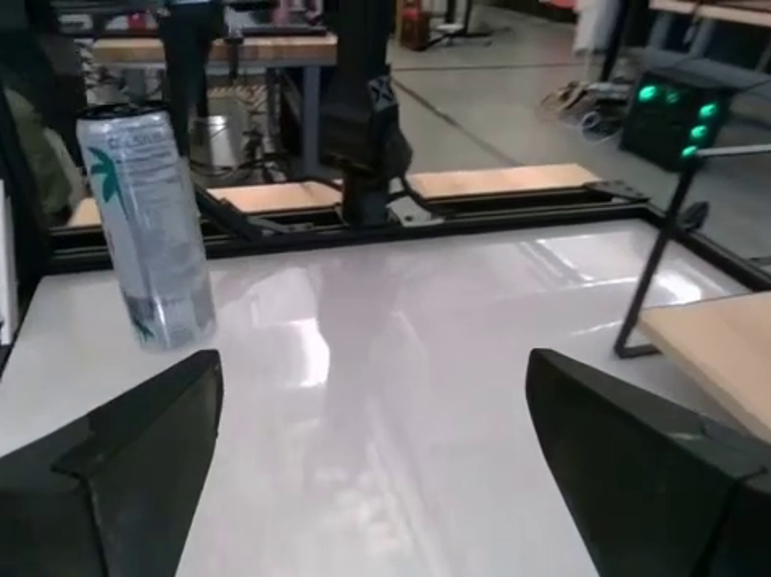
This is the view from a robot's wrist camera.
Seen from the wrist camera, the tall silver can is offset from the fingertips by 4.8 inches to the left.
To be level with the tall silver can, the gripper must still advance 8.7 inches.
